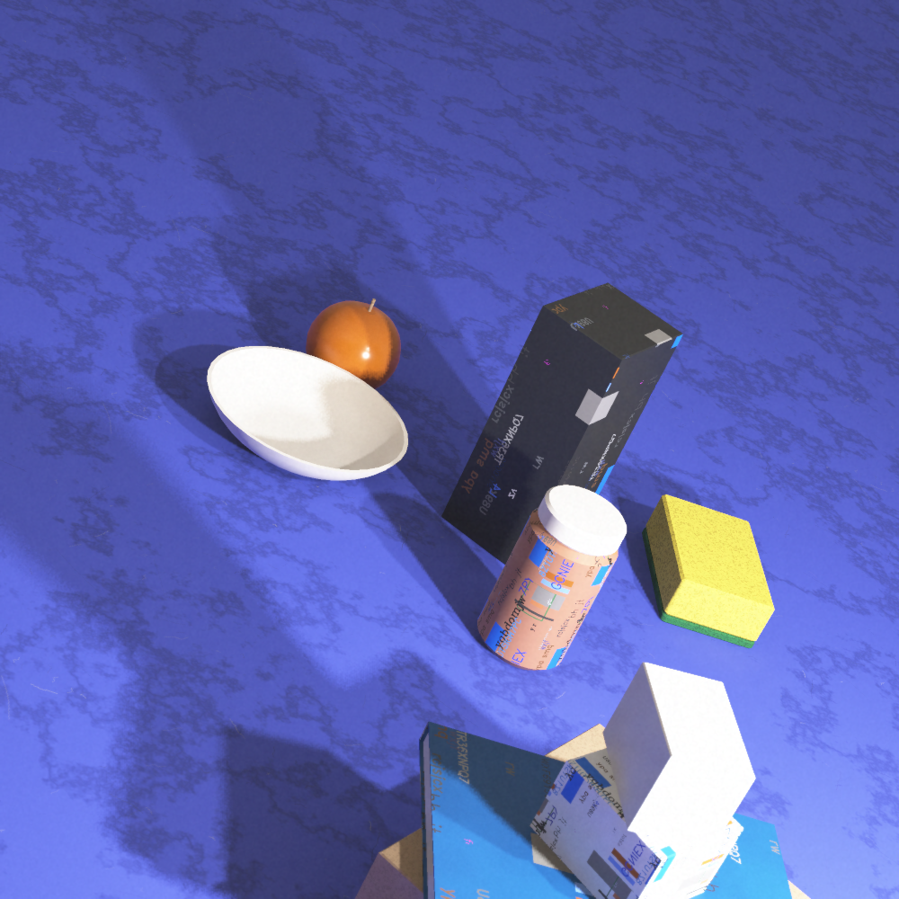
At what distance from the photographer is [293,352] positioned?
4.790 ft

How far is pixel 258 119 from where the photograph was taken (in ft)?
6.12

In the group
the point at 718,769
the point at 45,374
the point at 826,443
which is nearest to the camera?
the point at 718,769

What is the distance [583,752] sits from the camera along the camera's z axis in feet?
3.67

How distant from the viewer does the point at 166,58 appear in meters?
1.90

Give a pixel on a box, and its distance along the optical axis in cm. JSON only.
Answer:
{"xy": [677, 756], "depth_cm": 94.9}

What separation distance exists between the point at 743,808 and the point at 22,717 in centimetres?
45.8

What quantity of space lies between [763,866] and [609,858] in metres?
0.12

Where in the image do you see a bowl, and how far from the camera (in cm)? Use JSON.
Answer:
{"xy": [306, 413], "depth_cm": 145.0}

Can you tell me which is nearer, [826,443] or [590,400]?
[590,400]

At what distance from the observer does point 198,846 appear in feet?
3.45

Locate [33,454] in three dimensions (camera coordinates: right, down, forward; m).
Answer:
(-0.262, 0.003, 1.284)

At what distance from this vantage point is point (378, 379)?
1483 mm

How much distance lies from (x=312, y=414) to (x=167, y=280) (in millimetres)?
180

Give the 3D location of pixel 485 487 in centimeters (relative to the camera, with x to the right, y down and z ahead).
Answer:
(2.5, 2.6, 138.8)

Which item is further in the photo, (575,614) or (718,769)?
(575,614)

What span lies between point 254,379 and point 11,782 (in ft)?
1.54

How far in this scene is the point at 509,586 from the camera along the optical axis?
50.36 inches

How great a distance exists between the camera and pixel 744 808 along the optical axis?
4.165 ft
